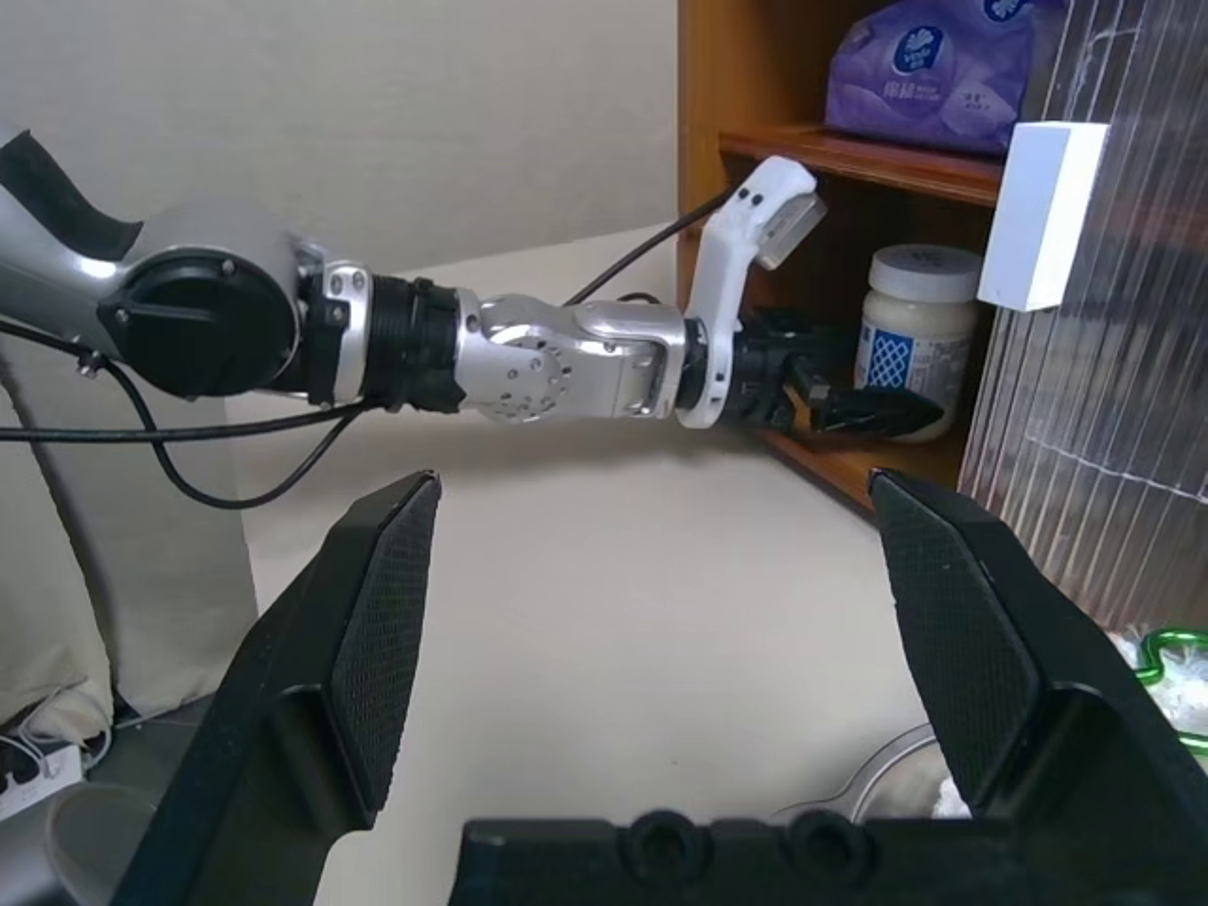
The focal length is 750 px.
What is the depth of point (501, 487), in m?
0.377
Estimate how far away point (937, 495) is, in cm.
9.5
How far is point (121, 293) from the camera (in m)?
0.253
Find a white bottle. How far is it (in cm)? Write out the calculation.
Location: (920, 310)
Endpoints: (861, 331), (966, 351)
Apparent size = √((966 − 861)² + (351 − 331)²) = 107 px
Actual size ≈ 4.6 cm
Depth = focal length × actual size ÷ apparent size = 750 × 4.6 ÷ 107 = 32.2 cm
